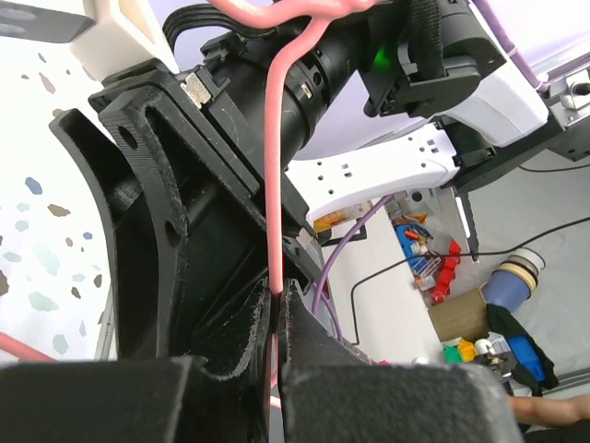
Compare the depth of the point at column 28, row 103 and the point at column 276, row 225; which is closer to the camera?
Of the point at column 276, row 225 and the point at column 28, row 103, the one nearer the lens is the point at column 276, row 225.

Please tell me whether the point at column 526, row 335 or the point at column 253, row 413 is farther from the camera.
Seen from the camera, of the point at column 526, row 335 and the point at column 253, row 413 the further one is the point at column 526, row 335.

What distance is the point at column 76, row 87 from the camera at (cm)?
Measured from the camera, the point at column 76, row 87 is 38.4 cm away.

Tell me the distance between the camera and the point at column 550, row 240. Report lengths in cm.
The distance between the lens and the point at column 550, row 240 is 235.7 cm.

Let me know the depth of the point at column 411, row 99. Report lengths in cm.
The camera's distance to the point at column 411, row 99 comes out to 19.3 cm.

I need the actual distance from the point at column 28, row 103 to the point at column 411, row 99, not the on-screen one. Report lengths in cm.
The distance from the point at column 28, row 103 to the point at column 411, row 99 is 32.9 cm.

